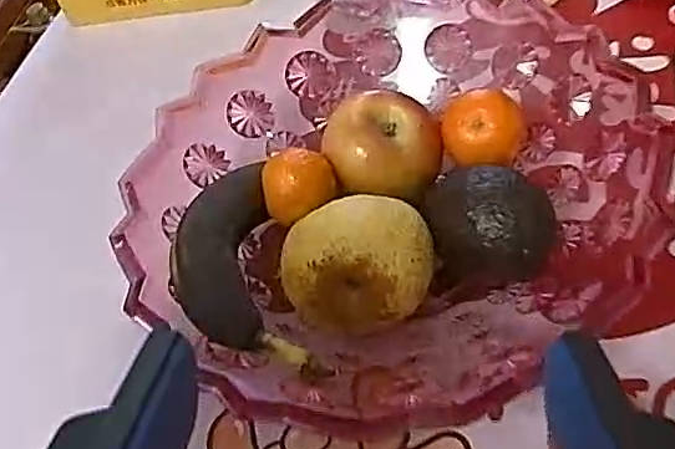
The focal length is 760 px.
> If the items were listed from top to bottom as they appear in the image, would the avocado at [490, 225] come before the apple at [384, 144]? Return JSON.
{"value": "no"}
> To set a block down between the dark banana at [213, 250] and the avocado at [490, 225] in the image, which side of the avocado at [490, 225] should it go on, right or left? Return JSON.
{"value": "left"}
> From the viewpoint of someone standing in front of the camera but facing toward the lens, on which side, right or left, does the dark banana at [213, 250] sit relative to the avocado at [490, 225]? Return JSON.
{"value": "right"}
